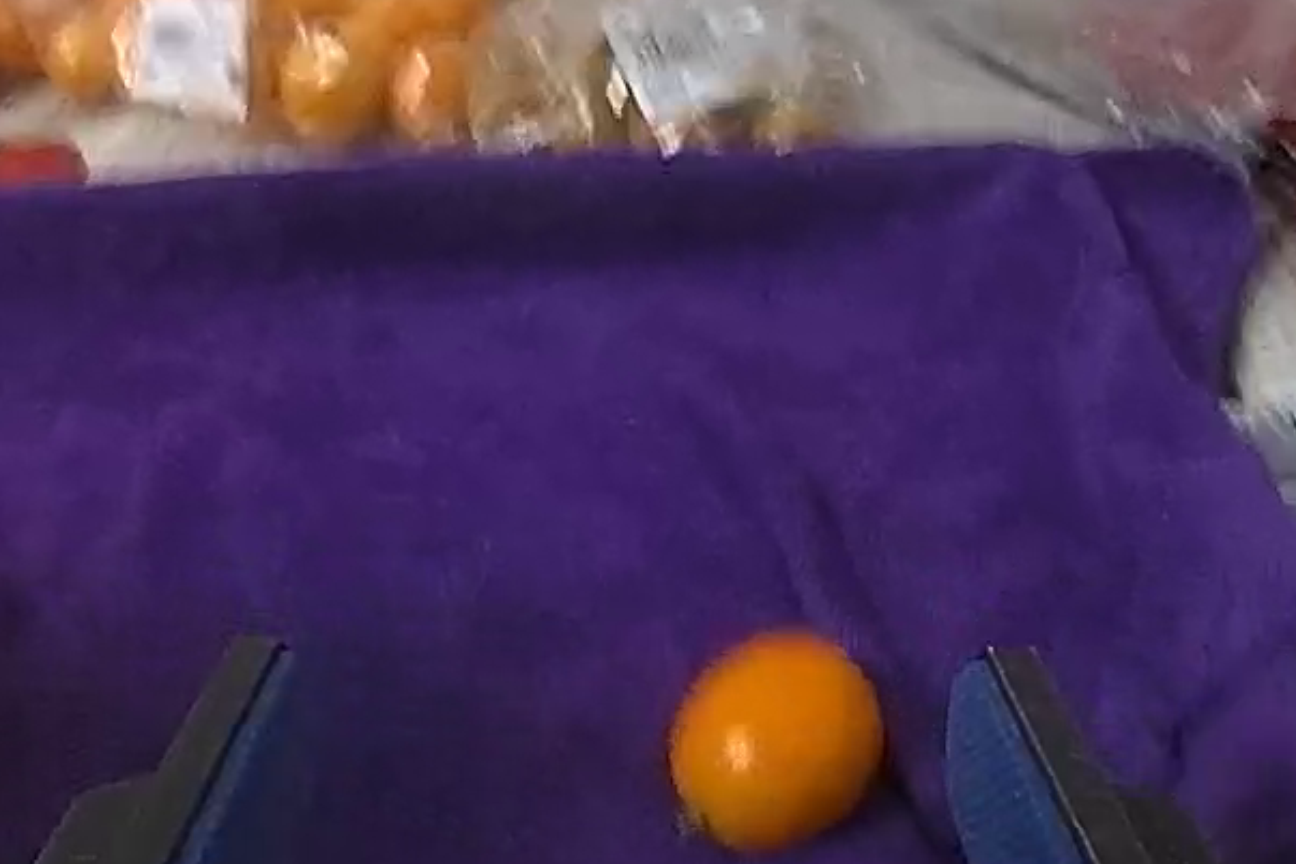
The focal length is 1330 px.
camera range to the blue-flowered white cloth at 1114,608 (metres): Blue-flowered white cloth not found
the smaller orange fruit at 774,738 camera range (metres): 0.202
